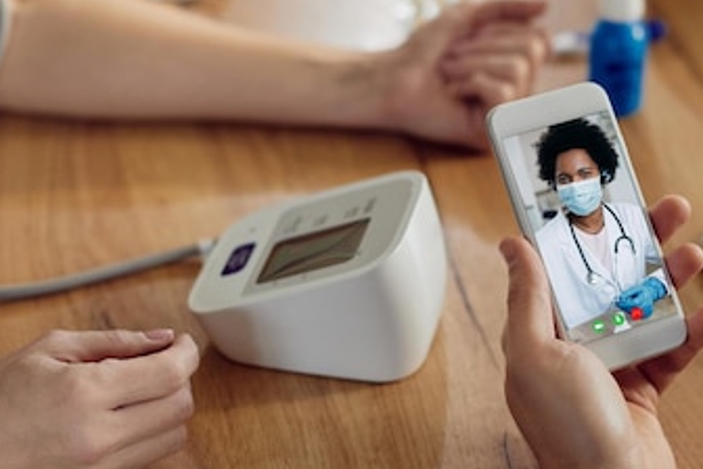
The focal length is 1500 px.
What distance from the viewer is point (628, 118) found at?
48.1 inches

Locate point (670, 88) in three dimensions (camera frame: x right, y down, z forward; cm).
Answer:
(27, -12, 126)

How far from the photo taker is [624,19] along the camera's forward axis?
119 cm

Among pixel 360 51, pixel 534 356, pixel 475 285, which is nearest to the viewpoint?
pixel 534 356

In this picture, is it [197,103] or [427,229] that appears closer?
[427,229]

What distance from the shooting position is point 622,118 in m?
1.22

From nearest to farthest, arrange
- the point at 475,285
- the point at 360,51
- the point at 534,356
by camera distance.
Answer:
the point at 534,356
the point at 475,285
the point at 360,51

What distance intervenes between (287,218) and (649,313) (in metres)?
0.27

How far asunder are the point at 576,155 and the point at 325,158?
29 centimetres

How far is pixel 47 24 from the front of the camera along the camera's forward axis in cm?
128

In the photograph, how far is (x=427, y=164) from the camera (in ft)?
3.92

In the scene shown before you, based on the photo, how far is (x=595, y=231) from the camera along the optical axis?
0.96m

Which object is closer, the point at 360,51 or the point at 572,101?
the point at 572,101

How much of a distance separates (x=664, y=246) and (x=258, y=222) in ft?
0.96

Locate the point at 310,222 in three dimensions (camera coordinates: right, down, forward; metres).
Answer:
(-0.03, -0.01, 1.04)

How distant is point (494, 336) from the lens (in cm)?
102

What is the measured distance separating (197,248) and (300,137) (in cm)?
18

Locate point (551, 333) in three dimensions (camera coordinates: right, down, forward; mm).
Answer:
(122, 61, 912)

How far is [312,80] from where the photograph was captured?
1231mm

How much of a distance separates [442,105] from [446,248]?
144mm

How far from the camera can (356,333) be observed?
966 mm

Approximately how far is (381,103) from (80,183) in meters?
0.25

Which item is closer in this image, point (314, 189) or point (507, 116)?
point (507, 116)
